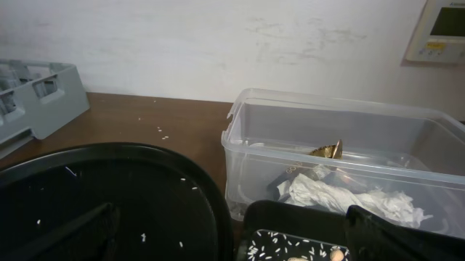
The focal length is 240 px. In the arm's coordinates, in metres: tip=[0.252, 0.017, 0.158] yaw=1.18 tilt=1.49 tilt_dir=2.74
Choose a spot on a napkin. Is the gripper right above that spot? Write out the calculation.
Napkin: at (348, 196)
Where the gripper would land: below the picture
Error right in the picture ~ 0.142 m
Error up in the picture ~ 0.138 m
Picture right, in the arm's axes = (cos(yaw), sin(yaw)) = (cos(1.18), sin(1.18)) = (0.381, 0.925)
Picture up, in the arm's axes = (-sin(yaw), cos(yaw)) = (-0.925, 0.381)
Move = error right * picture right + error up * picture up = 0.142 * (0.381, 0.925) + 0.138 * (-0.925, 0.381) = (-0.074, 0.184) m
New position = tip + move = (0.252, 0.017) + (-0.074, 0.184) = (0.178, 0.201) m
Distance to move = sqrt((-0.074)**2 + 0.184**2) = 0.198 m
Lined up (within 0.02 m)? 0.198 >= 0.02, so no
